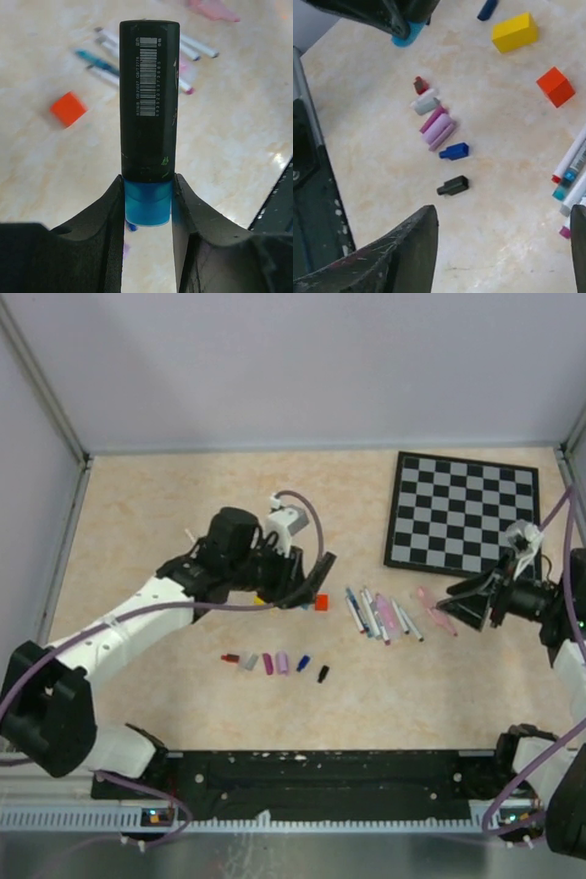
Which is further into the scene, the red cube seen at (554,85) or the spot at pixel (459,139)?
spot at pixel (459,139)
Is the separation between the yellow block seen at (513,31) and the camera under 0.2 metres?
Nope
What is the depth value of the spot at pixel (314,176) (meters)?
0.590
The spot at pixel (385,97) vs the spot at pixel (426,235): is the first one nearer the camera?
Nope
